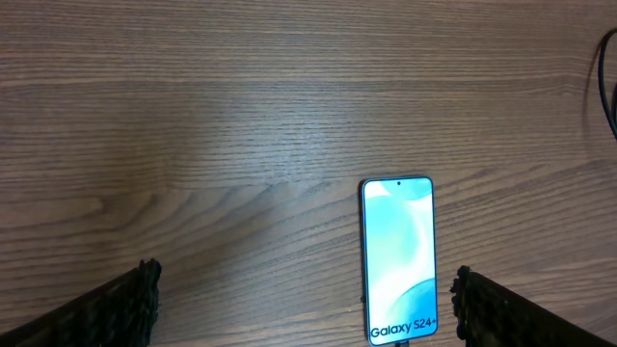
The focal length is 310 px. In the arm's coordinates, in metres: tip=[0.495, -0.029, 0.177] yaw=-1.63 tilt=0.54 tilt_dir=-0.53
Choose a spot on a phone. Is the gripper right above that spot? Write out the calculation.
Phone: pixel (397, 205)
Spot straight below the gripper: (252, 216)
Offset right in the image ≈ 0.135 m
Offset up in the image ≈ 0.009 m
Image right, in the arm's axes = (cos(yaw), sin(yaw)) = (cos(-1.63), sin(-1.63)) = (-0.059, -0.998)
Image up, in the arm's axes = (-sin(yaw), cos(yaw)) = (0.998, -0.059)
Move = offset right · image right + offset up · image up = 0.135 · (-0.059, -0.998) + 0.009 · (0.998, -0.059) = (0.001, -0.135) m
Target = tip + move = (0.495, -0.029) + (0.001, -0.135) = (0.496, -0.164) m
Distance to move = √(0.001² + (-0.135)²) = 0.135 m
Lined up (within 0.02 m)? 0.135 ≥ 0.02, so no
